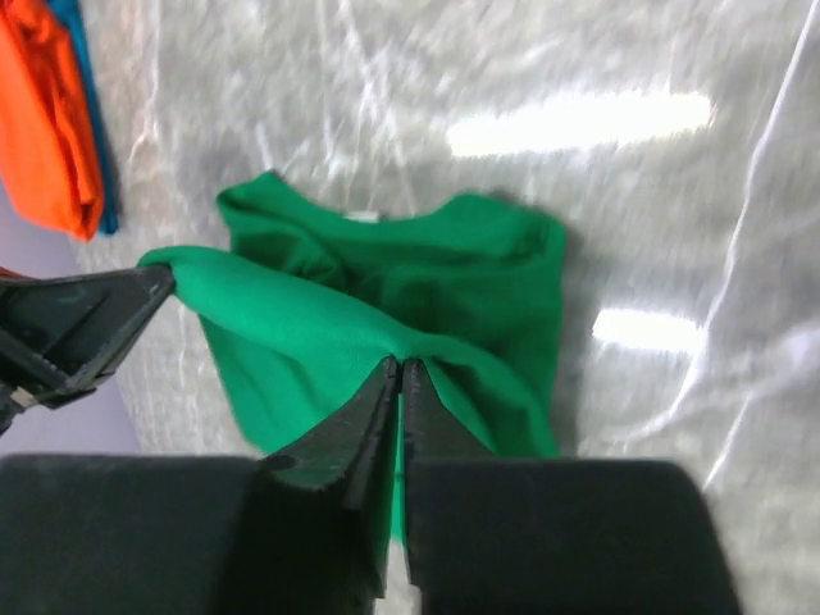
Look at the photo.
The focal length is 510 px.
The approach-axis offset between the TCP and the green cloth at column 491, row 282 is 62 millimetres.
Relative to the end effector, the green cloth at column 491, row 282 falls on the right.
